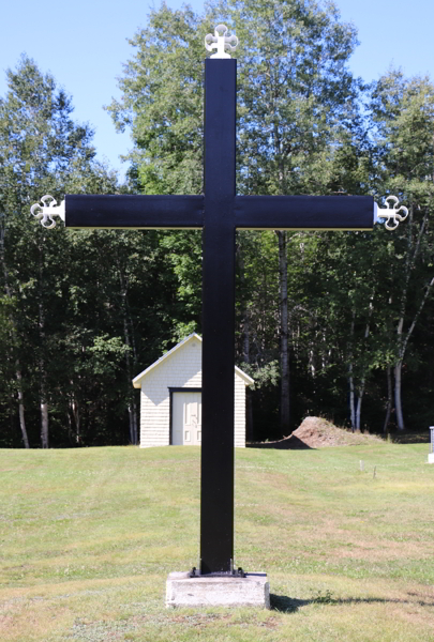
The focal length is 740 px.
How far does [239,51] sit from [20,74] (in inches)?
445

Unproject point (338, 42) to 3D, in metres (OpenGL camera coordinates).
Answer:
(5.64, 13.00, -34.47)

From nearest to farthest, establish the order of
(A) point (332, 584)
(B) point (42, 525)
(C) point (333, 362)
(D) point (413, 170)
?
(A) point (332, 584)
(B) point (42, 525)
(D) point (413, 170)
(C) point (333, 362)

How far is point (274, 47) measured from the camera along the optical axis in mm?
32406

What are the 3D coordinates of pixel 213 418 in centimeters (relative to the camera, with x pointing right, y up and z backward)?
(-2, -74, -562)

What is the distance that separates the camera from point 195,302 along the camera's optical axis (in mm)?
34469

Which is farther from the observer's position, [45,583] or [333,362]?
[333,362]

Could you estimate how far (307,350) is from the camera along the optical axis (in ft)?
123

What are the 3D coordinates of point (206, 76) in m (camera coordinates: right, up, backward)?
(-0.08, 1.93, -5.83)

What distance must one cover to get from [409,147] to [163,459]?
18.8 m

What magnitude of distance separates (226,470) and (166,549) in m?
5.13

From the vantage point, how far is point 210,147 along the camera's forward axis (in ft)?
19.0

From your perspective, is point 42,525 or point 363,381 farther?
point 363,381

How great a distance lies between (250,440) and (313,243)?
1213 cm

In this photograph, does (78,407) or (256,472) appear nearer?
(256,472)

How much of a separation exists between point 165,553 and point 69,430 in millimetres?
27098

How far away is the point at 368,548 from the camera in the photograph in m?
10.6

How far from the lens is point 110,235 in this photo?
112ft

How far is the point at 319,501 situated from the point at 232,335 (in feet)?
33.3

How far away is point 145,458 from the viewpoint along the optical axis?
21766mm

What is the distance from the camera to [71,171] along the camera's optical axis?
3522 centimetres

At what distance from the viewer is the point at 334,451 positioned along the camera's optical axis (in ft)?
88.2

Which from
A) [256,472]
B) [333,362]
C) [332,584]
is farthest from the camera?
[333,362]
